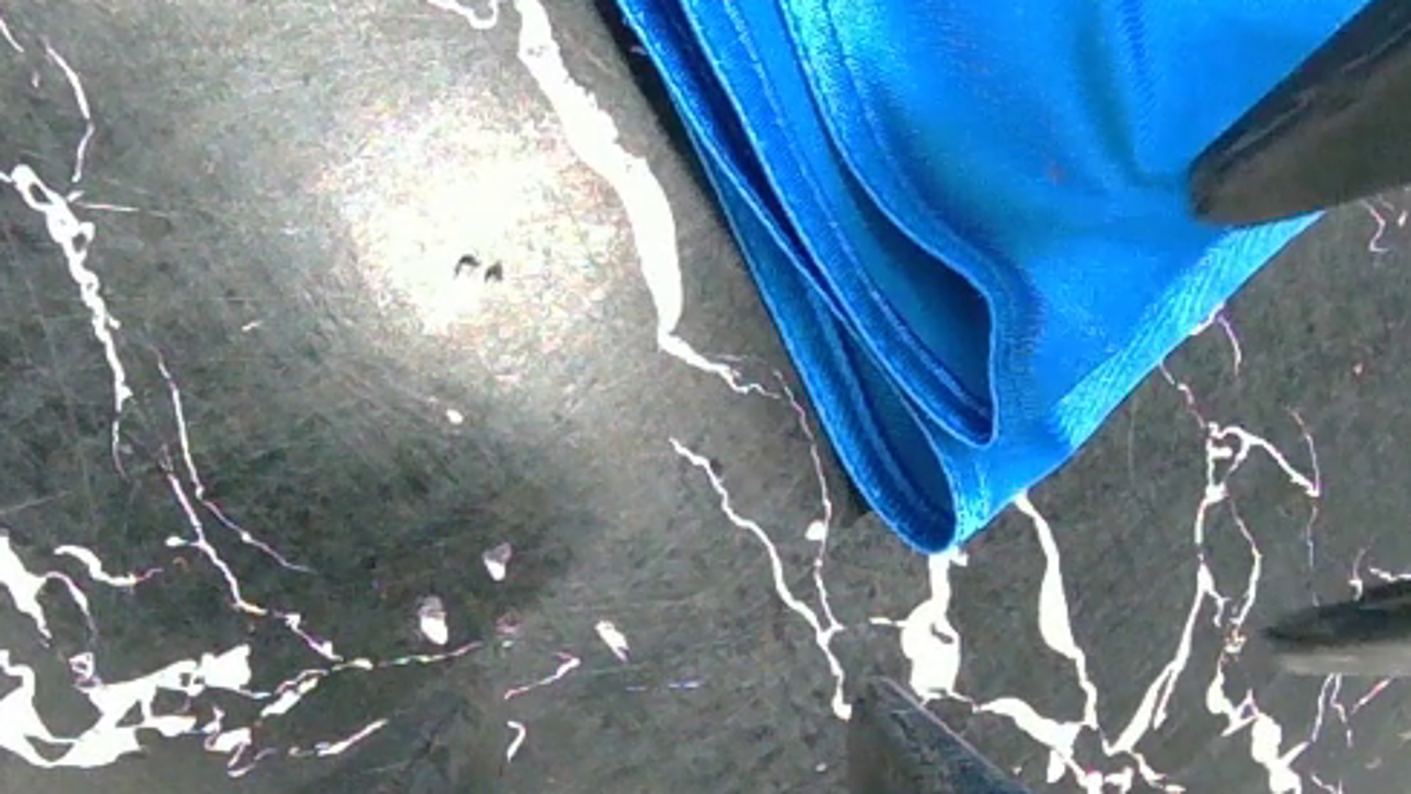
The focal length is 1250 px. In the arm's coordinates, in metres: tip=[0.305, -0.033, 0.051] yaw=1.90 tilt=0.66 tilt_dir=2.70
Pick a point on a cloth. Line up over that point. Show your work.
Cloth: pixel (962, 27)
Spot straight below the gripper: (549, 574)
Offset right in the image ~ 0.057 m
Offset up in the image ~ 0.074 m
Image right, in the arm's axes = (cos(yaw), sin(yaw)) = (cos(1.90), sin(1.90)) = (-0.323, 0.946)
Image up, in the arm's axes = (-sin(yaw), cos(yaw)) = (-0.946, -0.323)
Move = offset right * image right + offset up * image up = 0.057 * (-0.323, 0.946) + 0.074 * (-0.946, -0.323) = (-0.088, 0.030) m
Target = tip + move = (0.305, -0.033) + (-0.088, 0.030) = (0.217, -0.003) m
Distance to move = sqrt((-0.088)**2 + 0.030**2) = 0.093 m
Lined up already (within 0.02 m)? 0.093 >= 0.02, so no
